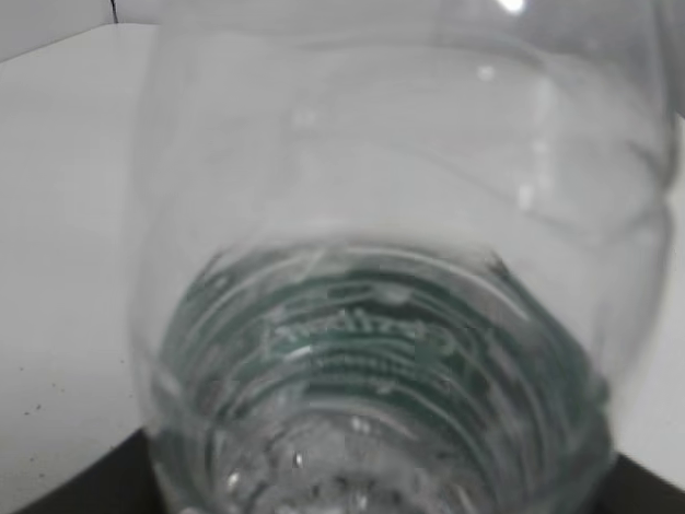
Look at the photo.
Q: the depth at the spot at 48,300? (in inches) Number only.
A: 8.7
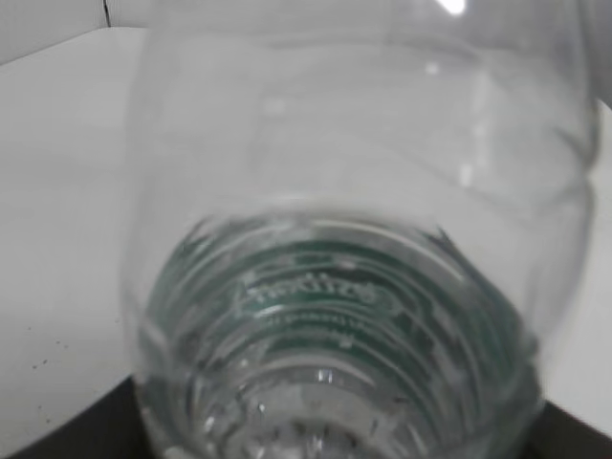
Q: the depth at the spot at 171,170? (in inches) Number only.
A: 11.8
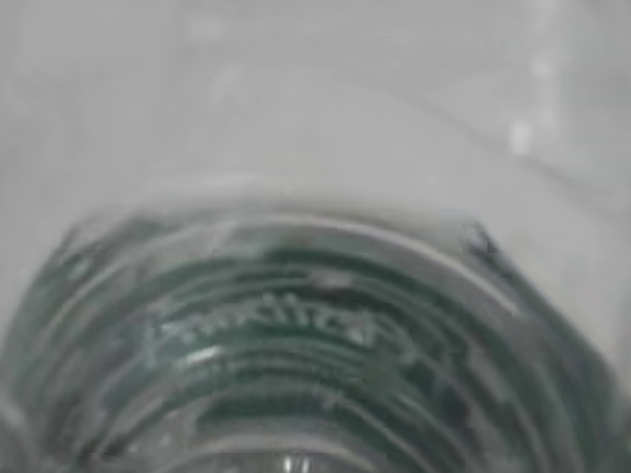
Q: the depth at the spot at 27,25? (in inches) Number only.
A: 14.5
